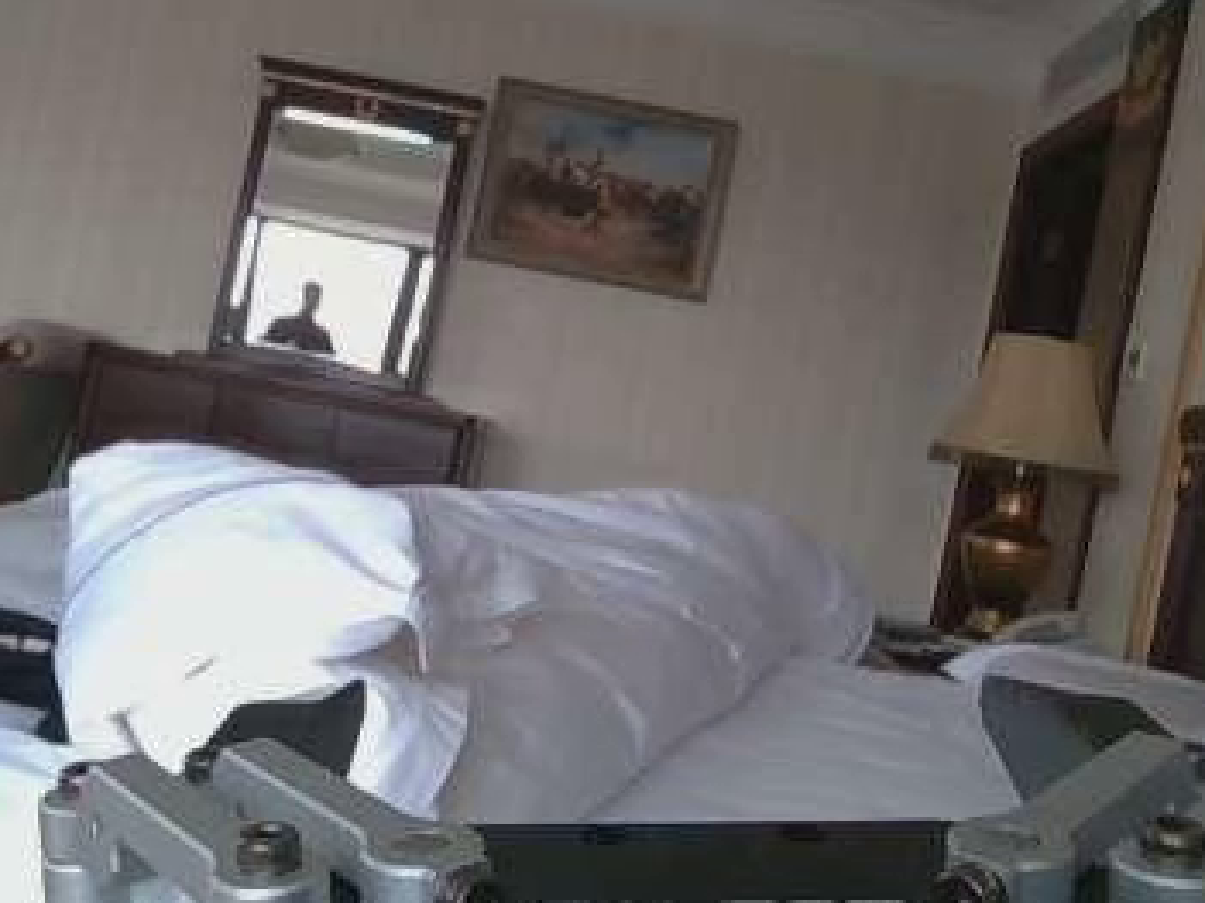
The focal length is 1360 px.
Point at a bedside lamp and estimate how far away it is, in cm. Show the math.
Location: (1028, 413)
Edges: (1002, 333), (1044, 570)
Size in the image = √((1044 − 1002)² + (570 − 333)²) = 241 px
True size ≈ 55.6 cm
Depth = focal length × true size / size in the image = 1360 × 55.6 / 241 = 313.8 cm
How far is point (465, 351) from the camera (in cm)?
444.8
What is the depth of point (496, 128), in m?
4.452
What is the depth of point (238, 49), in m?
4.452
